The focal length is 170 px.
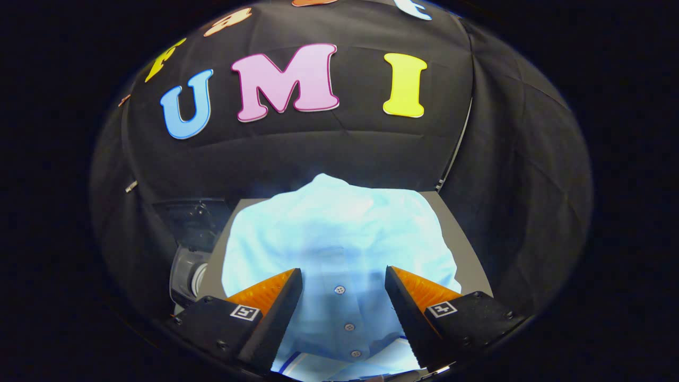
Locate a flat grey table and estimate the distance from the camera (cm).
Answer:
[461, 239], 20.2 cm

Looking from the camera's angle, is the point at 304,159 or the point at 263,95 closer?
the point at 263,95

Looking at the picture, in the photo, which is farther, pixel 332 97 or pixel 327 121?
pixel 327 121

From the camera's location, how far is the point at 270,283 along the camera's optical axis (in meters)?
0.112

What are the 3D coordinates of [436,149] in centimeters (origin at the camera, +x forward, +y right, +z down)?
(64.6, 39.9, -23.8)

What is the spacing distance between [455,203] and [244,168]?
0.975 m

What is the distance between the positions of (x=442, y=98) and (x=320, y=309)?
2.544ft

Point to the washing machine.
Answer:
(188, 265)

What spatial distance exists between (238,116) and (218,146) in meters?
0.161

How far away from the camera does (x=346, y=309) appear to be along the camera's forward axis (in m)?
0.128

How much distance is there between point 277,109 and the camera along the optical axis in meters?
0.474

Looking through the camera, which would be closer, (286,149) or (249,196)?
(286,149)

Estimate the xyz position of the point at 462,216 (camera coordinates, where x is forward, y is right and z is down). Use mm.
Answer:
(709, 585, 102)

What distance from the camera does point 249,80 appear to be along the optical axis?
1.232 feet

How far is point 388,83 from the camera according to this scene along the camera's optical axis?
446 millimetres

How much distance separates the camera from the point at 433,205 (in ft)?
0.854

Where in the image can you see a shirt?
(334,233)

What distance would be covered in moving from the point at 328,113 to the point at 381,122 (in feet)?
0.620

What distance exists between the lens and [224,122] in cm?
45.7

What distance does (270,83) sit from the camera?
404 mm
